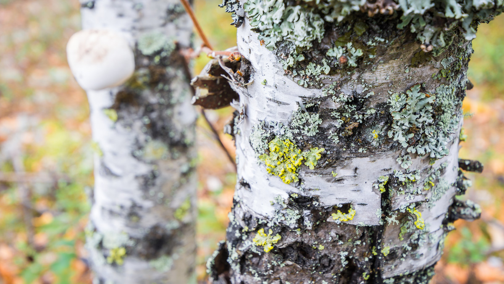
Out of the yellow lichen patch near <288, 159> and the white mushroom on trunk near <100, 58>, closest to the camera is the yellow lichen patch.
Looking through the camera, the grey-green lichen near <411, 117> is about 195 mm away.
As the crow flies, the grey-green lichen near <411, 117> to the white mushroom on trunk near <100, 58> is 284 mm.
